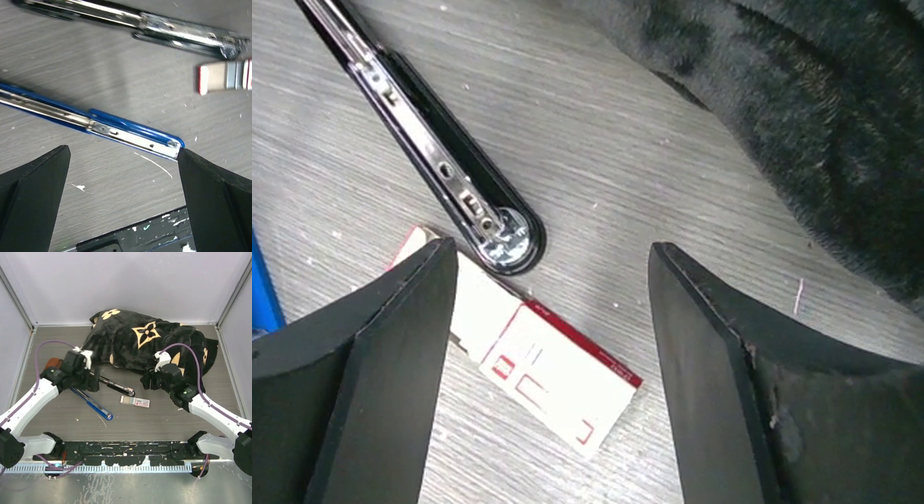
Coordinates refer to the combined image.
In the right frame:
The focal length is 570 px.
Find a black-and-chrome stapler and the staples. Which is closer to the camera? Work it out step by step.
Black-and-chrome stapler: at (395, 92), depth ≈ 30.8 cm
Staples: at (554, 369), depth ≈ 27.3 cm
Depths: 27.3 < 30.8
Closer: staples
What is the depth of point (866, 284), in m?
0.256
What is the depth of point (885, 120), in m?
0.146
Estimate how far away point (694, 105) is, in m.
0.291
